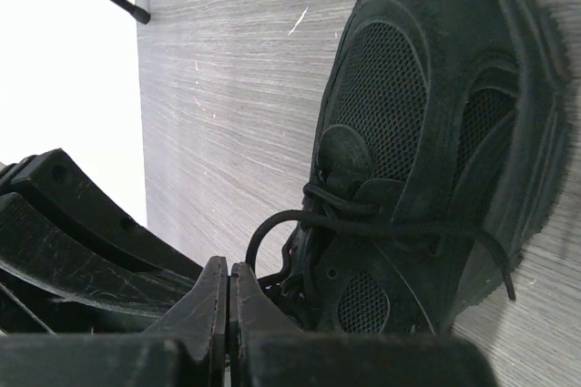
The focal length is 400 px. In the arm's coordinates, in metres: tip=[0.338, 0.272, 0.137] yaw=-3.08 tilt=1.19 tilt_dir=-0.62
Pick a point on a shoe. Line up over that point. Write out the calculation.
Shoe: at (441, 145)
Going straight down, the gripper lands at: (315, 248)
Error right in the picture ~ 0.038 m
Error up in the picture ~ 0.045 m
Picture right, in the arm's axes = (cos(yaw), sin(yaw)) = (cos(-3.08), sin(-3.08)) = (-0.998, -0.062)
Picture up, in the arm's axes = (-sin(yaw), cos(yaw)) = (0.062, -0.998)
Move = error right * picture right + error up * picture up = 0.038 * (-0.998, -0.062) + 0.045 * (0.062, -0.998) = (-0.035, -0.047) m
Goal = tip + move = (0.338, 0.272) + (-0.035, -0.047) = (0.303, 0.225) m
Distance to move = sqrt((-0.035)**2 + (-0.047)**2) = 0.059 m
Lined up before the move (within 0.02 m)? 0.059 >= 0.02, so no
